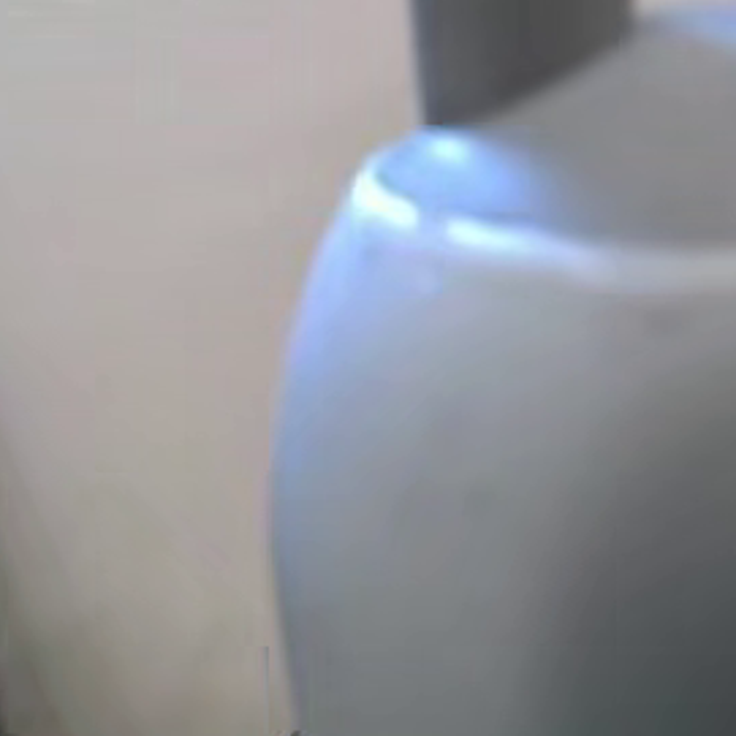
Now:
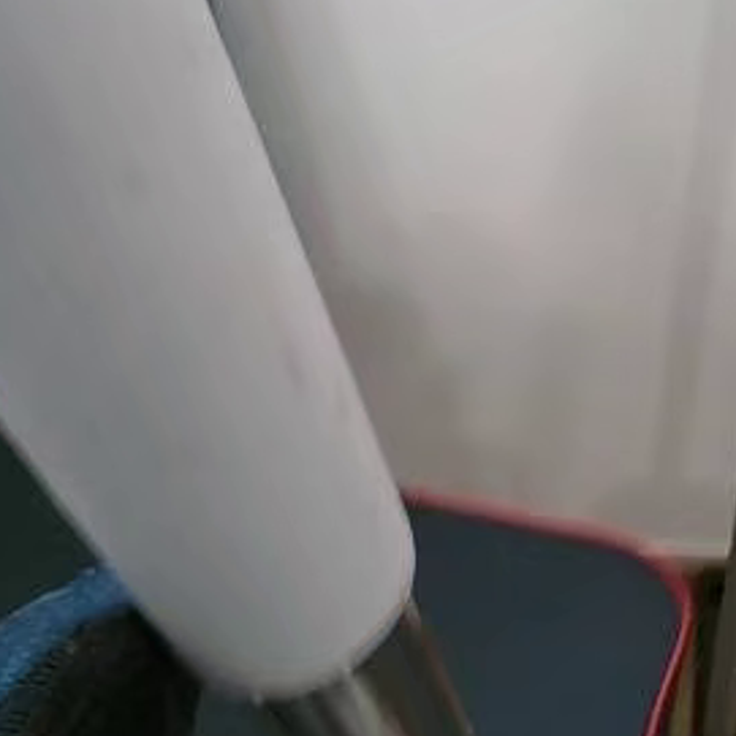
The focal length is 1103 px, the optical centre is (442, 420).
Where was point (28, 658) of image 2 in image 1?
on the gripper
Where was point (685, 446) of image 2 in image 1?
out of view
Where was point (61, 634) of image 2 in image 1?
on the gripper
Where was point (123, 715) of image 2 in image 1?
on the gripper
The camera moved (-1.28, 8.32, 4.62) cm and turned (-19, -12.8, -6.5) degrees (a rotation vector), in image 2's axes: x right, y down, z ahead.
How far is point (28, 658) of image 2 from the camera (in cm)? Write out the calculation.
Match in image 1: it moves with the camera, so can't triangulate
Depth: about 7.5 cm
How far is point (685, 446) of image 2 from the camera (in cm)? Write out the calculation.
Match in image 1: out of view, so can't triangulate
Depth: about 79.3 cm
